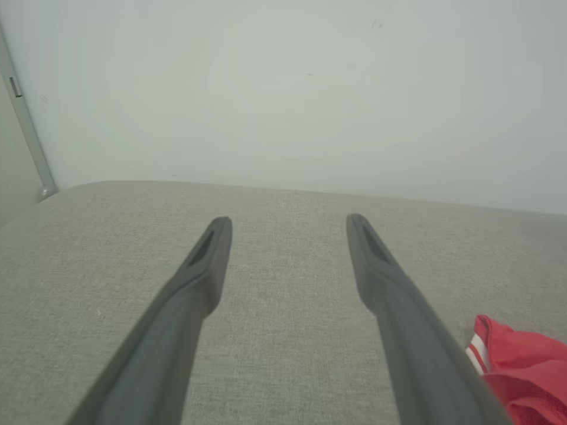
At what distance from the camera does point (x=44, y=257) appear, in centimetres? About 31 cm
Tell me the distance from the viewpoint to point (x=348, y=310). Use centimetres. About 26 cm
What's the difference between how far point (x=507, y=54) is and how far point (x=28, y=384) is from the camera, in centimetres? About 29 cm
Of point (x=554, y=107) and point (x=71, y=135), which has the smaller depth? Point (x=554, y=107)
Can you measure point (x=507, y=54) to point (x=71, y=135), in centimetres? About 89 cm
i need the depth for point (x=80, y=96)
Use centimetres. About 59 cm
